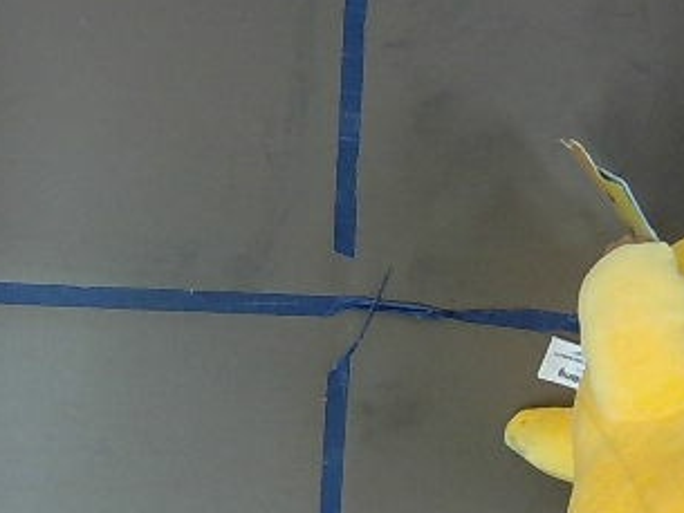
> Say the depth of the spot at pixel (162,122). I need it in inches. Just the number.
18
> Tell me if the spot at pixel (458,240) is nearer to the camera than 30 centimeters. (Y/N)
N
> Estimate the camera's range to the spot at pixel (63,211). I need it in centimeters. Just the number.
46
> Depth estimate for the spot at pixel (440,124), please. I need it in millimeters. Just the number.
473
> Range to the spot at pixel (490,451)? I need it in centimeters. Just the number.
48
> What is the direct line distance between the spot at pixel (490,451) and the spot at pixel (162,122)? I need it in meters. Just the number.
0.21
